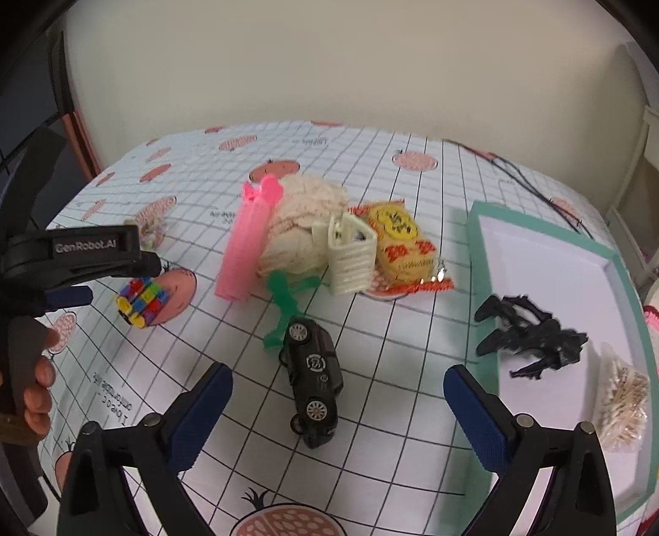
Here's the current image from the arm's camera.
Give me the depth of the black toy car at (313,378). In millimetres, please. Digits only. 119
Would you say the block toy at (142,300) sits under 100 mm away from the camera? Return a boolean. False
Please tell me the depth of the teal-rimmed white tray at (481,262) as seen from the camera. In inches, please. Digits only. 7
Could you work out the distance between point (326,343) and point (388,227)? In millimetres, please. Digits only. 105
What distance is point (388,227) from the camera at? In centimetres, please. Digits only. 20
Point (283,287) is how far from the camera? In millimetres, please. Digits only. 172
